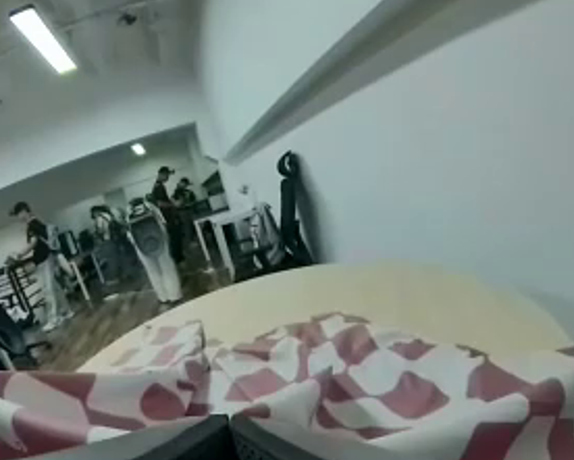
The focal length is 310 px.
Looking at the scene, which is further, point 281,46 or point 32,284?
point 32,284

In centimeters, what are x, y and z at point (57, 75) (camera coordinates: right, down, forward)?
(-307.8, -221.8, 346.4)

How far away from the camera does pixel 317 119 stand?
1.79 m

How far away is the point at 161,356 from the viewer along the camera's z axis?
24.68 inches

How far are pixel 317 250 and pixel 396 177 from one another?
3.793 feet

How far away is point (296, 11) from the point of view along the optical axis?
4.227 feet

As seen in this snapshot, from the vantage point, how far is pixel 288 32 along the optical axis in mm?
1430

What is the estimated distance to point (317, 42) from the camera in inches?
48.83

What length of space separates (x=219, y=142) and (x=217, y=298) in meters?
3.43

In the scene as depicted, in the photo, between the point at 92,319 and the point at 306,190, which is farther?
the point at 92,319

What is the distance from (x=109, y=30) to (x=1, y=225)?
3.49 meters

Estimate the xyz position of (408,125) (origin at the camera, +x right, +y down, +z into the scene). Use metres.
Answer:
(0.460, -0.392, 1.151)

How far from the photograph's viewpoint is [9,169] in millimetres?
3412

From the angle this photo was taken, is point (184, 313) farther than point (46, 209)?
No

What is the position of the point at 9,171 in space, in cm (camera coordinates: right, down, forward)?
(-385.1, -91.8, 341.6)

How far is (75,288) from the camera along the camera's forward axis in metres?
4.37

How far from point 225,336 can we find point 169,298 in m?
2.99

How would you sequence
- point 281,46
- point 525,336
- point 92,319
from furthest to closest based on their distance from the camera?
point 92,319
point 281,46
point 525,336

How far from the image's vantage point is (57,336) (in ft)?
9.93

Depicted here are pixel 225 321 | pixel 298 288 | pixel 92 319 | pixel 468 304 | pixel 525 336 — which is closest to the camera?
pixel 525 336

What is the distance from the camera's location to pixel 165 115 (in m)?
4.17

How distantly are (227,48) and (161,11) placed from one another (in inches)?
50.25

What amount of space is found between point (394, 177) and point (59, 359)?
3.23 metres
